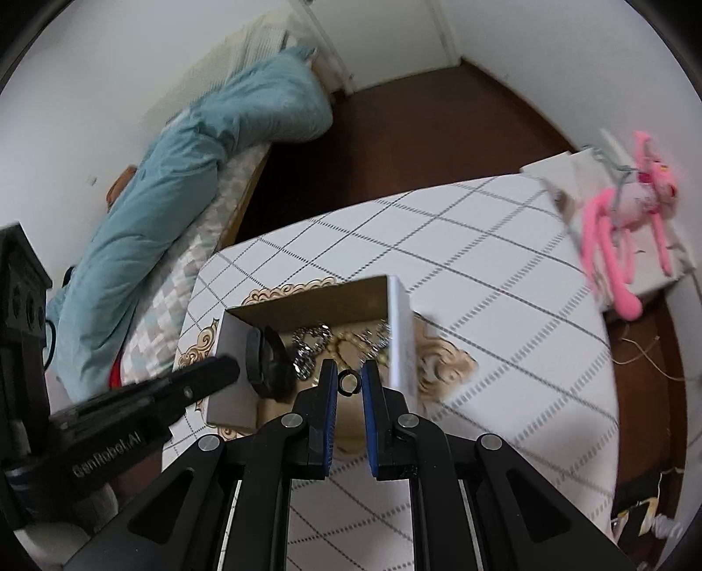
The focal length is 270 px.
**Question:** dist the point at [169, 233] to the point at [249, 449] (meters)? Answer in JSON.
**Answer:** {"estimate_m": 0.554}

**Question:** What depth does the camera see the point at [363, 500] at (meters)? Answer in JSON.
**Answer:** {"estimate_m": 0.189}

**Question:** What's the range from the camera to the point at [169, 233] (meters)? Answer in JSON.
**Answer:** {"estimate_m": 0.462}

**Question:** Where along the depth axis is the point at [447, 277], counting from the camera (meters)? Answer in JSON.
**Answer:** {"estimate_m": 0.251}

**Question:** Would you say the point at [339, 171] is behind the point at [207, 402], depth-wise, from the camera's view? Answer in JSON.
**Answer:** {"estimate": true}

